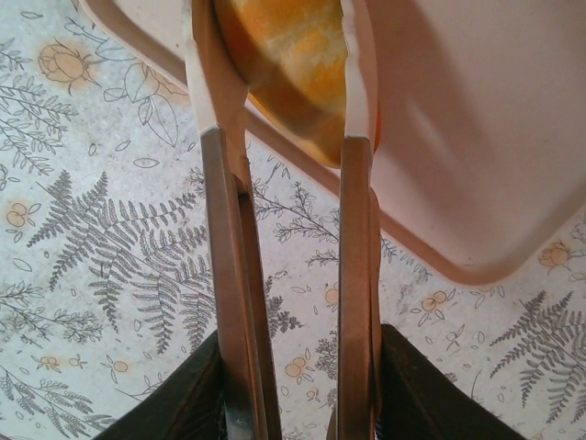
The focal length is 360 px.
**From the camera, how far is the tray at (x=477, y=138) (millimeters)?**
185 mm

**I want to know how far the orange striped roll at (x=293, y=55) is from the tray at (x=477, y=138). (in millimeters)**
127 mm

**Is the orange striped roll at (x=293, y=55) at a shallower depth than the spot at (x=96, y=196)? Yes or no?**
Yes

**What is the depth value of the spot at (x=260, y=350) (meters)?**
0.084 m

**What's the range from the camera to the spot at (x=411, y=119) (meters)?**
0.180 m

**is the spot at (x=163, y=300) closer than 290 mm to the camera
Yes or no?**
Yes

